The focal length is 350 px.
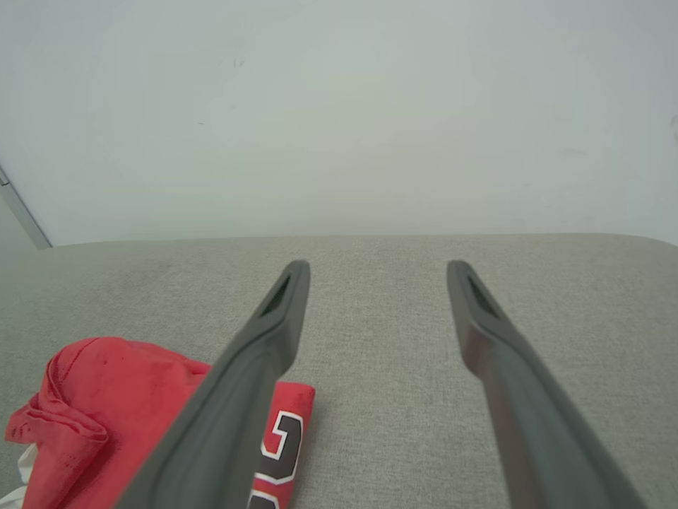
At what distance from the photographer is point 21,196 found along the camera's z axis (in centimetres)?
87.8

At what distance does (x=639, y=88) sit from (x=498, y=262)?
37.2 cm

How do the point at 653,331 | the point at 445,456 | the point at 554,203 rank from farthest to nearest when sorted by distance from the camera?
1. the point at 554,203
2. the point at 653,331
3. the point at 445,456

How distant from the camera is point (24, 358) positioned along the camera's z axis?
0.38 metres

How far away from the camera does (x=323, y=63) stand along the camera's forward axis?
1.832ft

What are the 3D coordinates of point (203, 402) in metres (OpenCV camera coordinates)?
(-0.025, 0.027, 0.065)

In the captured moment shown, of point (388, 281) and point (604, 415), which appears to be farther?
point (388, 281)

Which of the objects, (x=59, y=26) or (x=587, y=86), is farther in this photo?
(x=59, y=26)

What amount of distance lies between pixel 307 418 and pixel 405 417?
0.234 feet

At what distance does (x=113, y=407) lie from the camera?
0.26 m

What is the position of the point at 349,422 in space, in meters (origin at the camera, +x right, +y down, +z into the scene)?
(0.008, 0.125, 0.258)

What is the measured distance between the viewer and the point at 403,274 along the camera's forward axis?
40.5 centimetres

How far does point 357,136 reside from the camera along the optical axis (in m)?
0.60

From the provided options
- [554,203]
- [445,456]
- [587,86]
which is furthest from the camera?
[554,203]

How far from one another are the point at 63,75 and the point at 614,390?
96.6 cm

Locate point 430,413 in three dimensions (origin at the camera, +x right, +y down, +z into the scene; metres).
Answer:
(0.068, 0.118, 0.252)

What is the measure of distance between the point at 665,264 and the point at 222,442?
51.4 cm

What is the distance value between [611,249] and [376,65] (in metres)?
0.43

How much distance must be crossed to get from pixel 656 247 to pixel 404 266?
1.136ft

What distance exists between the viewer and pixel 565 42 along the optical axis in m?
0.46

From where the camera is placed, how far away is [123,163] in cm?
75.4

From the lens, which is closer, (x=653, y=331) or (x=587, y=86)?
(x=653, y=331)

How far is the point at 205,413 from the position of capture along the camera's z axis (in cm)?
6.3
